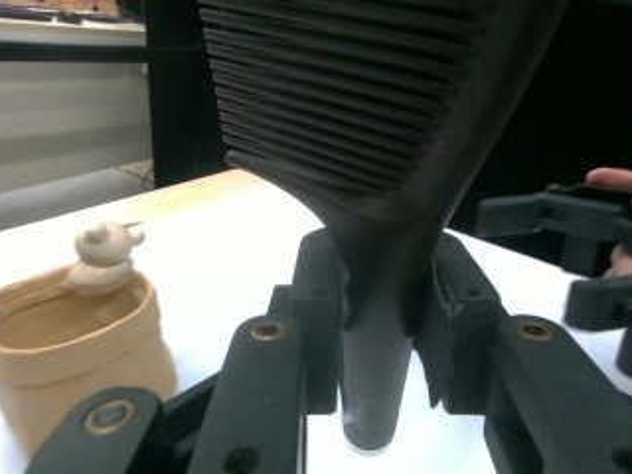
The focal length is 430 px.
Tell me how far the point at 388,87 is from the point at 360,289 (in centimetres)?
4.1

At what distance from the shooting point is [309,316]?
0.253 feet

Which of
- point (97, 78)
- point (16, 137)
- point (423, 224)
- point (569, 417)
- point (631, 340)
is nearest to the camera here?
point (569, 417)

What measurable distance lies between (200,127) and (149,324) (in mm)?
1297

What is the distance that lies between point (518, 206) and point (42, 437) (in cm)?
28.3

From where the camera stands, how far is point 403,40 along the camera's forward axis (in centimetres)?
6.0

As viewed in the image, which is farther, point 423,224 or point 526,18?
point 423,224

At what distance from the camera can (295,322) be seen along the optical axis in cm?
7.3

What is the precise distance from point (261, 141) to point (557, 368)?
0.06 meters

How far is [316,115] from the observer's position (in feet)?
0.24

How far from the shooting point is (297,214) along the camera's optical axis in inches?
20.11

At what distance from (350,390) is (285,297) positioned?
0.160 feet

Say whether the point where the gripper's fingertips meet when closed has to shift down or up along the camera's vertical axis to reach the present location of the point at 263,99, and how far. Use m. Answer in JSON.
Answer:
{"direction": "up", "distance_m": 0.032}

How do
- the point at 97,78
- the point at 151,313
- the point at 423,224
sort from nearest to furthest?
the point at 423,224 → the point at 151,313 → the point at 97,78

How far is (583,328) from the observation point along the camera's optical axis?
0.566 ft

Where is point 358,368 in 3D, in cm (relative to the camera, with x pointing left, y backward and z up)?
(-1.1, -11.0, -3.4)

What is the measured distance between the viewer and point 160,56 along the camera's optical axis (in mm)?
1206

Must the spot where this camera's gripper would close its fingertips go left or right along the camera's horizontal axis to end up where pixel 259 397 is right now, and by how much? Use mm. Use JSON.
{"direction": "left", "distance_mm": 22}

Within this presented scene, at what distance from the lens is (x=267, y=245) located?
436 millimetres

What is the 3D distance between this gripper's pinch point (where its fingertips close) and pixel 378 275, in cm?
2.8

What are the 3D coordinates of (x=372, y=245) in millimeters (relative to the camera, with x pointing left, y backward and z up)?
(-11, -81, -2)

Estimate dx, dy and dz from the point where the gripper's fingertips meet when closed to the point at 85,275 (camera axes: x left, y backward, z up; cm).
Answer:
(13.4, -11.4, -1.2)

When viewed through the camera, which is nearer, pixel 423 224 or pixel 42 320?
pixel 423 224

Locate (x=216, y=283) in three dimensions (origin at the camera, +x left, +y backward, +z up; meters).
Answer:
(0.084, -0.369, -0.039)

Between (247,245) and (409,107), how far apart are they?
0.38 m

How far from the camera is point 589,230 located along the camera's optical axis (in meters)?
0.25

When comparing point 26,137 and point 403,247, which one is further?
point 26,137
